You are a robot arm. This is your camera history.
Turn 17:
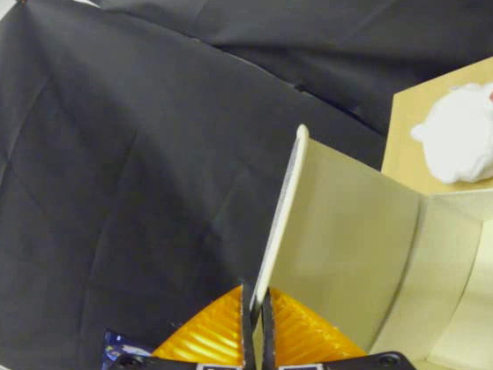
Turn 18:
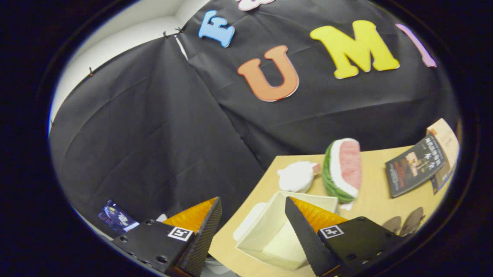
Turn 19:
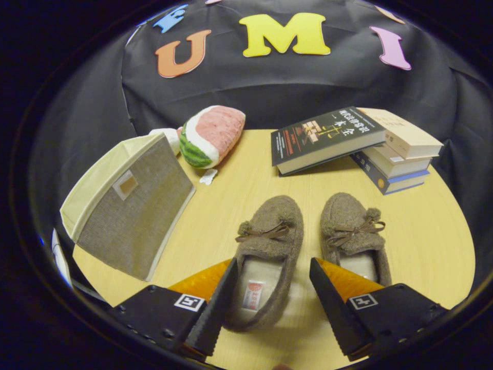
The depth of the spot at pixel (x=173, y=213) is 306 millimetres.
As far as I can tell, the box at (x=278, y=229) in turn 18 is 379 millimetres from the camera.
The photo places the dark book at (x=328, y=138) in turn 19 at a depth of 308 millimetres.
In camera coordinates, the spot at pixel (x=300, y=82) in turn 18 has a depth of 603 millimetres.
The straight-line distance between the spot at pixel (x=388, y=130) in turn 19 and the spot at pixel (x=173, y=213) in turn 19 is 503 millimetres.
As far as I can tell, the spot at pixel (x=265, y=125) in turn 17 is 866 millimetres from the camera.
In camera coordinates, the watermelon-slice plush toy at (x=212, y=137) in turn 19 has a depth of 376 millimetres.
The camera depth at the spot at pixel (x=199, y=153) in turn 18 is 908 millimetres.
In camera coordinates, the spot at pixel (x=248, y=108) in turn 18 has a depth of 866 millimetres.
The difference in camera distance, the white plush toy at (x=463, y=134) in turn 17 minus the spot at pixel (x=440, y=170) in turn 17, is -53 millimetres.
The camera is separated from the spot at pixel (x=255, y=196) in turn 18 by 636 millimetres.
